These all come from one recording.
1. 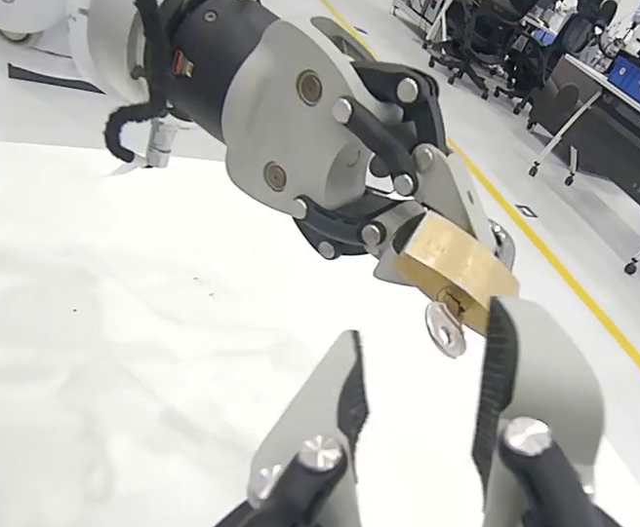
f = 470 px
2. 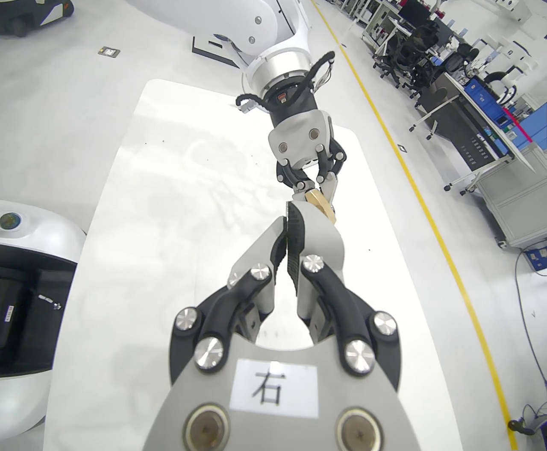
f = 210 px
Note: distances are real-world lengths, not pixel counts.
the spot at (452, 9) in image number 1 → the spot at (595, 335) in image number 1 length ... 4081mm
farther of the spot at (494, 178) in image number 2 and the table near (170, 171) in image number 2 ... the spot at (494, 178) in image number 2
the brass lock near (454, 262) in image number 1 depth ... 158mm
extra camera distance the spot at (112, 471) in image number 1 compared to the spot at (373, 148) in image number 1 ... 127mm
